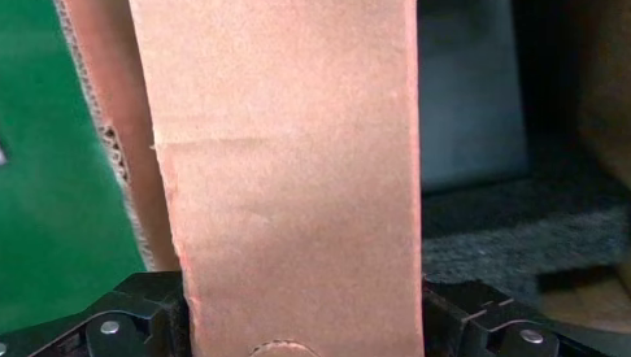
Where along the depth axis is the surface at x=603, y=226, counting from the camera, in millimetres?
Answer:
411 millimetres
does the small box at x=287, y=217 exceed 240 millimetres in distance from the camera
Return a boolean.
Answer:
false
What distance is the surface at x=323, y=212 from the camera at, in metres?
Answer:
0.121 metres
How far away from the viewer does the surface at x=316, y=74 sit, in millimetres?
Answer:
115 millimetres
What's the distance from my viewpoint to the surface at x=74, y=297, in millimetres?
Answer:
1399 millimetres
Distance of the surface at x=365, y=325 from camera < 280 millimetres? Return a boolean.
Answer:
true
